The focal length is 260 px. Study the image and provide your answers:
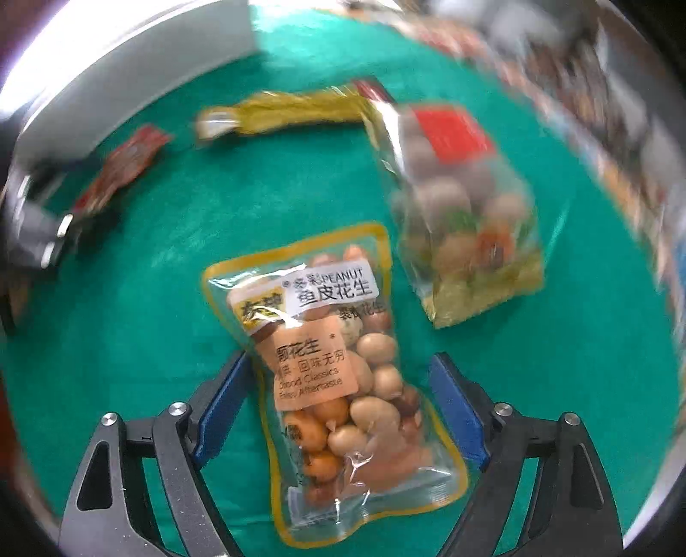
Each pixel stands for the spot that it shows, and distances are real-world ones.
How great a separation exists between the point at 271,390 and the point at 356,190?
0.328 feet

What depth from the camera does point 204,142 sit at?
13.9 cm

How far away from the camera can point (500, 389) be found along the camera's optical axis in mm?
98

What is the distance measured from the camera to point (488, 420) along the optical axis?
2.51 inches

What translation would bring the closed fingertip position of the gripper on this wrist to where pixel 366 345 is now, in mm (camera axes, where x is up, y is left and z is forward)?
(16, -8, -41)

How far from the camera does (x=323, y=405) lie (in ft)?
0.264

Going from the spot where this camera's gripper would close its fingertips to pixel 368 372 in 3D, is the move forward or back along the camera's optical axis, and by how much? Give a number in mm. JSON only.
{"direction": "back", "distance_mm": 43}

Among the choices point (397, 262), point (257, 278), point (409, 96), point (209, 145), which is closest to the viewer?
point (257, 278)

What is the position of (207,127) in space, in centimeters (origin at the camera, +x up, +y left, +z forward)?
(10.2, 8.5, 13.3)

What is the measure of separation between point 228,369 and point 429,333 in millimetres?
82

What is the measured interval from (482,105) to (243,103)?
19.4cm

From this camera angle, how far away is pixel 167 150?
138mm

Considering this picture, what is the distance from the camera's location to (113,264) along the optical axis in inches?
4.37

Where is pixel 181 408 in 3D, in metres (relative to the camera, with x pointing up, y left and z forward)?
(-0.039, 0.050, 0.066)

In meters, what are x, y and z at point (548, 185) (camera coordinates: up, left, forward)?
(0.073, -0.152, 0.139)

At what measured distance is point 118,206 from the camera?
123mm

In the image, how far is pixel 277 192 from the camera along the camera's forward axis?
125 millimetres

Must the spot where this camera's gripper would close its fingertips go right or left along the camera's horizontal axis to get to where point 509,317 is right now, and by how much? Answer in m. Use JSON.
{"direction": "right", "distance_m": 0.081}

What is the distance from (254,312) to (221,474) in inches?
2.92

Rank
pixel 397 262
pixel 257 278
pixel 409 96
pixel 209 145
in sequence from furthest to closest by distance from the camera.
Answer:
pixel 409 96 > pixel 209 145 > pixel 397 262 > pixel 257 278

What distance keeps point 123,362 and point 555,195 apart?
286 millimetres

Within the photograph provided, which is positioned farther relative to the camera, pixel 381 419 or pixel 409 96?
pixel 409 96

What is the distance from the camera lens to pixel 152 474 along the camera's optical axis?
78 millimetres

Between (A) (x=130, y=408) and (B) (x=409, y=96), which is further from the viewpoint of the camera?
(B) (x=409, y=96)

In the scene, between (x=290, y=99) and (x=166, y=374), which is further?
(x=290, y=99)

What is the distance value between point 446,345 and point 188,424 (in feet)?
0.335

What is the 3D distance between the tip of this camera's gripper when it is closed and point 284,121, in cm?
14.4
